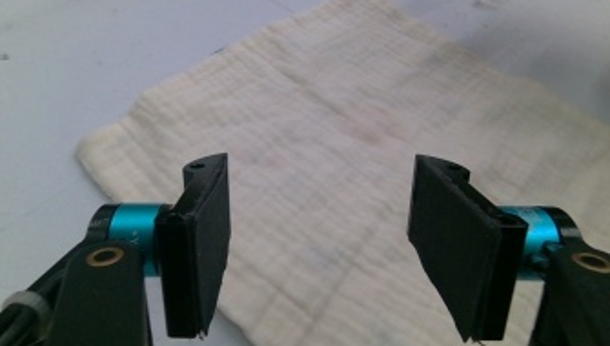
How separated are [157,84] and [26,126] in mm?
79

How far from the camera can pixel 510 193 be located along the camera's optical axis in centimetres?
25.3

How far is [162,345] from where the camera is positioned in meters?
0.163

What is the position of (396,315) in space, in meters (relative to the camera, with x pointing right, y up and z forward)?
(0.043, -0.068, 0.192)

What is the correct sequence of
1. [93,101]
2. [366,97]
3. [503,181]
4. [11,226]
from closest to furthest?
[11,226], [93,101], [503,181], [366,97]

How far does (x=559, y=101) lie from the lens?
1.062ft

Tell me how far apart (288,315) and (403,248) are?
0.239 ft

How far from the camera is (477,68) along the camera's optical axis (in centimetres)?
32.9

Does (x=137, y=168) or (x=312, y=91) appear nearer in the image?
(x=137, y=168)

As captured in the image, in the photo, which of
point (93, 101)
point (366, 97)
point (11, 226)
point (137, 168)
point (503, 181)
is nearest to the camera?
point (11, 226)

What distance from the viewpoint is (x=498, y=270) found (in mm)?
73

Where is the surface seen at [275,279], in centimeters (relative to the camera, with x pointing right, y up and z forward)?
(-1.4, -5.1, 19.0)

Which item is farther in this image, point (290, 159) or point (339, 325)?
point (290, 159)

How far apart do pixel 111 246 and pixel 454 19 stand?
0.382 metres

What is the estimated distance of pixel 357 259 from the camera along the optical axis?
205mm

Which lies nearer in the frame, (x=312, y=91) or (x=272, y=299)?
(x=272, y=299)

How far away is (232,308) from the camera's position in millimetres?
178

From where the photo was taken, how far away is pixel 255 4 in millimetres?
327

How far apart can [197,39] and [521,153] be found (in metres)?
0.243

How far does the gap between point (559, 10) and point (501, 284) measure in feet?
1.503

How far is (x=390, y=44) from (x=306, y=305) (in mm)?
230

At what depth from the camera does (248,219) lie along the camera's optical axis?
20.6 cm

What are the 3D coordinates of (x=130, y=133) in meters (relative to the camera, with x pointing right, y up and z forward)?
(-0.102, 0.023, 0.224)
